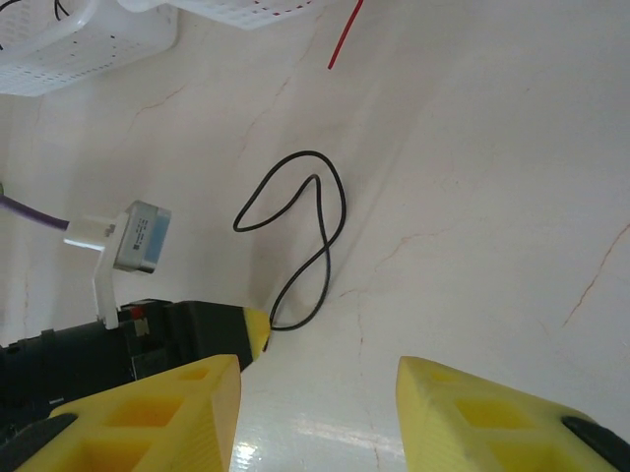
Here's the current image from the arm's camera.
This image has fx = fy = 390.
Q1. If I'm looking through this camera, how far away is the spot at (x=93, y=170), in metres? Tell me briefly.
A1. Maybe 0.444 m.

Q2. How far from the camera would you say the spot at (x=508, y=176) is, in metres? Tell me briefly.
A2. Maybe 0.232 m.

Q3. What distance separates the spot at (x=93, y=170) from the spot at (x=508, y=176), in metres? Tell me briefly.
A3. Around 0.430 m, point to point.

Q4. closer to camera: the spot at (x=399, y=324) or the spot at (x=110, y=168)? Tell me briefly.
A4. The nearer one is the spot at (x=399, y=324).

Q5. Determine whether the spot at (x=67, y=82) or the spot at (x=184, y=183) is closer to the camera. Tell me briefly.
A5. That would be the spot at (x=184, y=183).

